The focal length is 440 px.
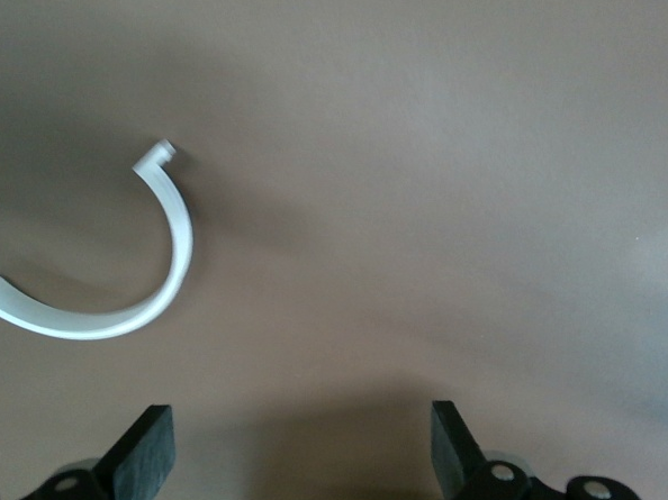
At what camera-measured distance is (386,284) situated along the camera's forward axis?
38.2 cm

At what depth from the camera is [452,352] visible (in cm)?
42.1

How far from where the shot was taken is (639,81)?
0.34 m

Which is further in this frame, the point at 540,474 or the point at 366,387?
the point at 540,474

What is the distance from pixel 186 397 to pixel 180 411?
0.70 inches

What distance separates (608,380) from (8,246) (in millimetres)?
576

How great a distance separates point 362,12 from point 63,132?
0.22 metres

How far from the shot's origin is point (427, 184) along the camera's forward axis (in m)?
0.35

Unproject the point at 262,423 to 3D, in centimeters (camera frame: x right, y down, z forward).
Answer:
(-6.9, 16.8, 42.2)

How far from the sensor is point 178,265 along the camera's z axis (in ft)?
1.08

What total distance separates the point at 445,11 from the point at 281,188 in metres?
0.17

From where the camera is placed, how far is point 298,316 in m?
0.38

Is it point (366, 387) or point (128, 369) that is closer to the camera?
point (128, 369)

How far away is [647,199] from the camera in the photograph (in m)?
0.39

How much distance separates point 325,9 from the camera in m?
0.29

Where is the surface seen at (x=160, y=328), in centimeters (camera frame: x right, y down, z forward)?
(-14.7, 6.7, 36.7)

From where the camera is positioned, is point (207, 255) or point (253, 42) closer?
point (253, 42)
